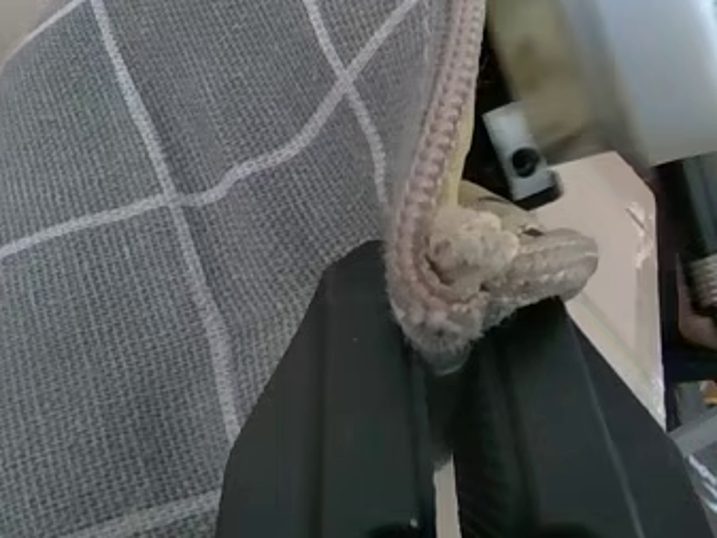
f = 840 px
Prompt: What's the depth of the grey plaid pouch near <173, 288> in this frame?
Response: 11.4 cm

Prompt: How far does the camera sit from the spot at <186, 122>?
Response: 12.8 cm

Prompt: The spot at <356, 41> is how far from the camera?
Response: 11.4 cm

